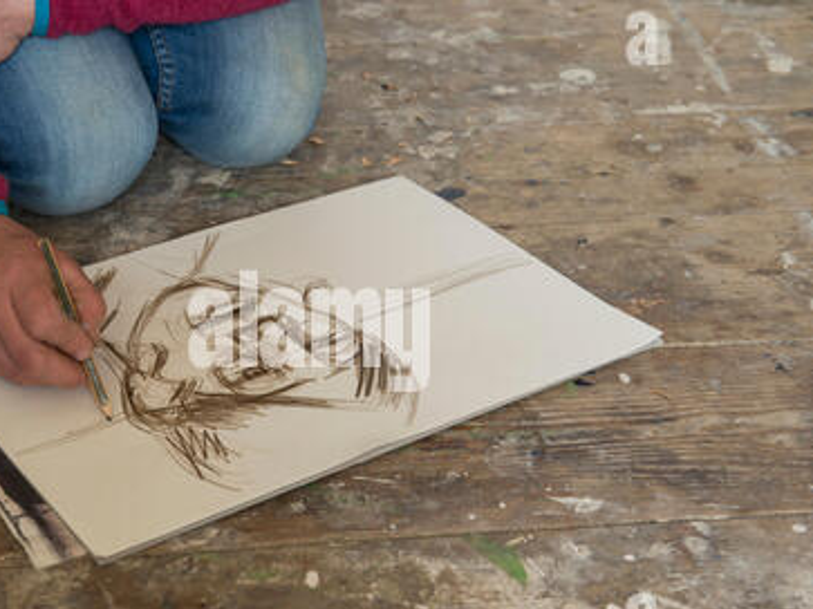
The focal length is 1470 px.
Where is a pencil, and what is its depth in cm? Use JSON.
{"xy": [77, 319], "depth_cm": 89.8}
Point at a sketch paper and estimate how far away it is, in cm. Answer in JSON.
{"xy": [276, 406], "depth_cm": 90.0}
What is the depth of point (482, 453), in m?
0.888
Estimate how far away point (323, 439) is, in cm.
87.8
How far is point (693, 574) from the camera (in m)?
0.821
